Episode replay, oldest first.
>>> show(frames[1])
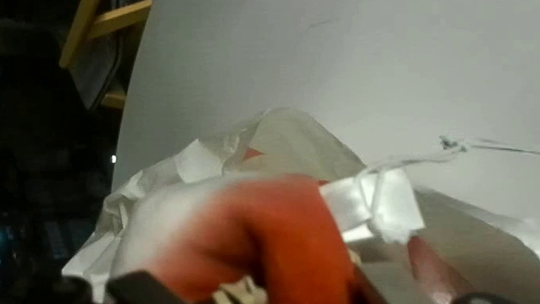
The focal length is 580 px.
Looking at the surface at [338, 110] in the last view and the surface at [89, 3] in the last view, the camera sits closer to the surface at [338, 110] in the last view.
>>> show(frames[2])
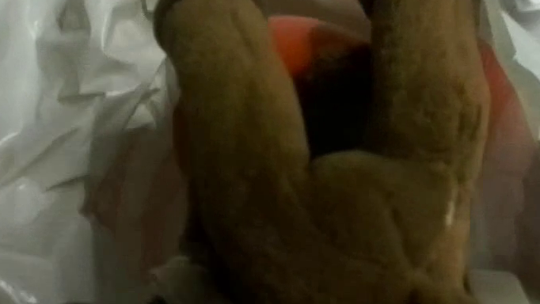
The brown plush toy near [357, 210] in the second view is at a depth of 105 millimetres.
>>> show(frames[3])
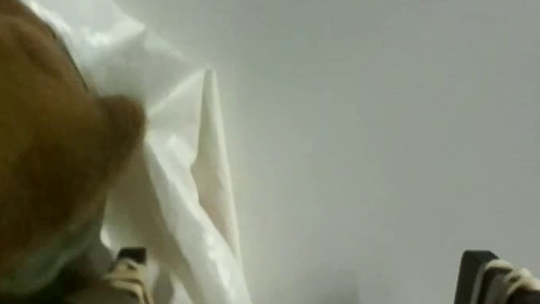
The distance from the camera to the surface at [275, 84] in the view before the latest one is 114 millimetres.
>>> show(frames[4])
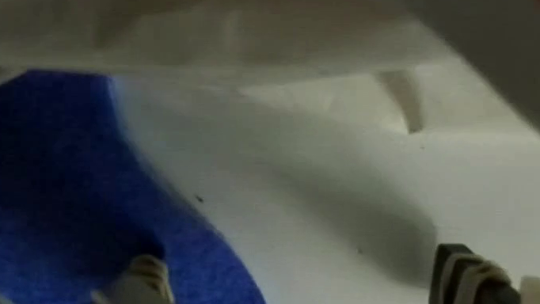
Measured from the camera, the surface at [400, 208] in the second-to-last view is 189 millimetres away.
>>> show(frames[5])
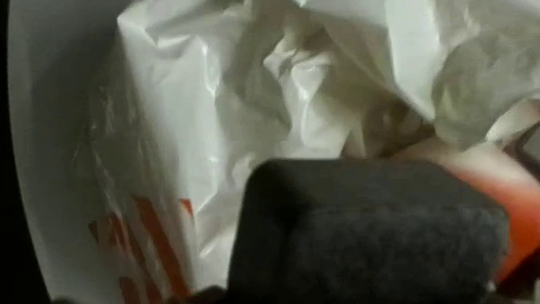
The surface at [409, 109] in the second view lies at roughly 112 millimetres from the camera.
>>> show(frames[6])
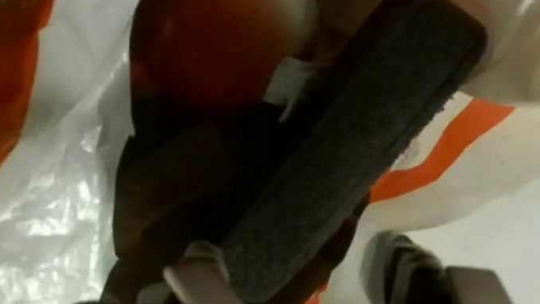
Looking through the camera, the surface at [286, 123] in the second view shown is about 112 millimetres away.
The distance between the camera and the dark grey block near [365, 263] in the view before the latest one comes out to 112 millimetres.
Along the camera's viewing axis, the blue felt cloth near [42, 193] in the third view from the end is 162 millimetres out.
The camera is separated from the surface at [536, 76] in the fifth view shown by 217 millimetres.
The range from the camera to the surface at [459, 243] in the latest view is 307 millimetres.
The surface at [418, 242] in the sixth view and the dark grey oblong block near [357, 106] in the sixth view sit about 155 millimetres from each other.
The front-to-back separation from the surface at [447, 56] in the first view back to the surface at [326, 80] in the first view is 56 millimetres.
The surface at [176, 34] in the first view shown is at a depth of 475 millimetres.
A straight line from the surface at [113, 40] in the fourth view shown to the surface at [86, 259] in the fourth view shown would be 62 millimetres long.
